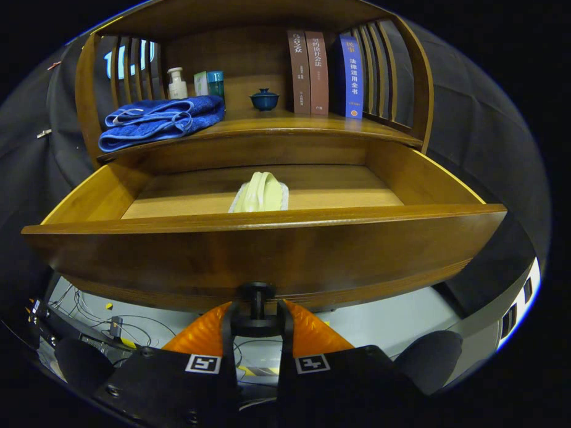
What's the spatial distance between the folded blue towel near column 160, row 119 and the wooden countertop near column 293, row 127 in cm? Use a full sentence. The straight-line distance between the folded blue towel near column 160, row 119 and the wooden countertop near column 293, row 127 is 18.0 cm.
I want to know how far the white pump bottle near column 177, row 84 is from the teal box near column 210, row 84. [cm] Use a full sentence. A string stretched from the white pump bottle near column 177, row 84 to the teal box near column 210, row 84 would measure 8.3 cm.
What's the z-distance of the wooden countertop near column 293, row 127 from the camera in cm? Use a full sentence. In camera coordinates, the wooden countertop near column 293, row 127 has a depth of 24.3 cm.
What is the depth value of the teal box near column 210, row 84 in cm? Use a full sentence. Relative to the camera, the teal box near column 210, row 84 sits at a depth of 35.0 cm.
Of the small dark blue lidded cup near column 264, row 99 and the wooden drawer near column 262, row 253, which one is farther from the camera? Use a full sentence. Measured from the camera, the farther of the wooden drawer near column 262, row 253 and the small dark blue lidded cup near column 264, row 99 is the small dark blue lidded cup.
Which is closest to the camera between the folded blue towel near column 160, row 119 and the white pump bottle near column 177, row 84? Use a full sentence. Between the folded blue towel near column 160, row 119 and the white pump bottle near column 177, row 84, the one more in the foreground is the folded blue towel.
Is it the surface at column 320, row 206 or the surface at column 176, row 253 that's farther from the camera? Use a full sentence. Of the surface at column 320, row 206 and the surface at column 176, row 253, the one farther from the camera is the surface at column 320, row 206.
